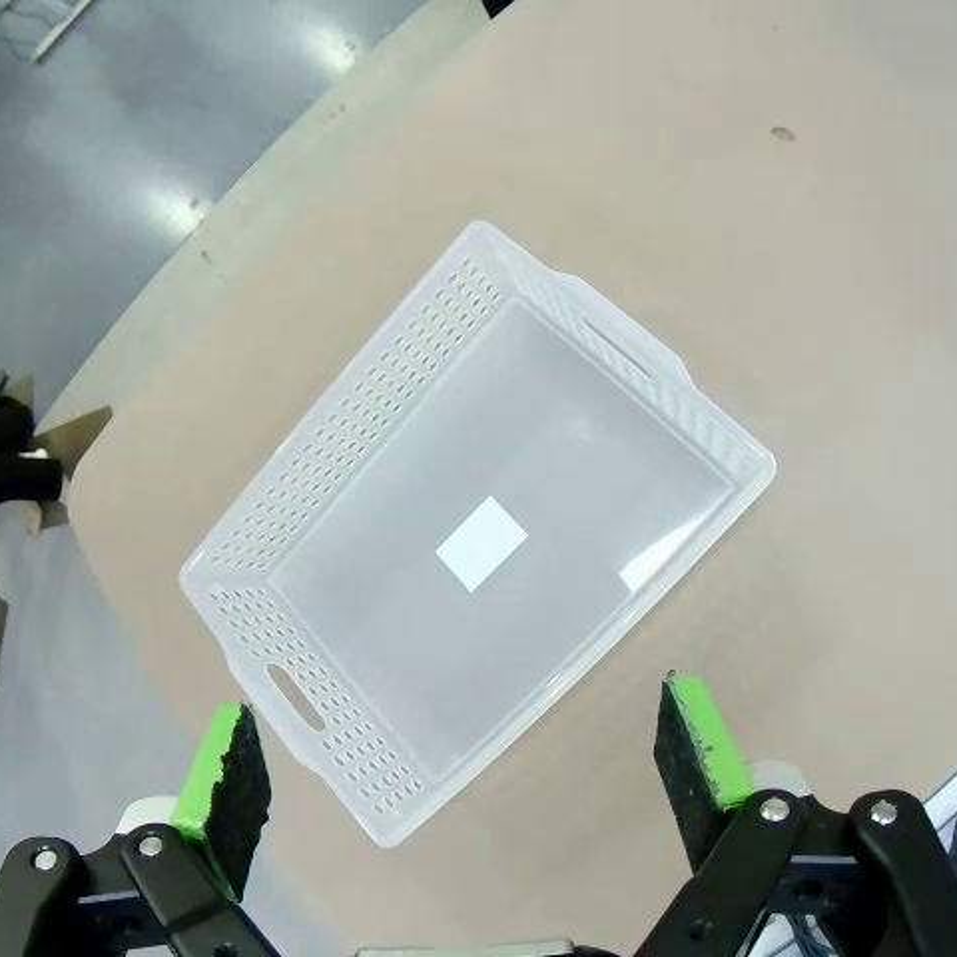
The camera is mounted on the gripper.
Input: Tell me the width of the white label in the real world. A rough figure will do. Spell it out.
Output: three centimetres
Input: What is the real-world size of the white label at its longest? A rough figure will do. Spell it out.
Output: five centimetres
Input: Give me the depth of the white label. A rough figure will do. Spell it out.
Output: forty-three centimetres
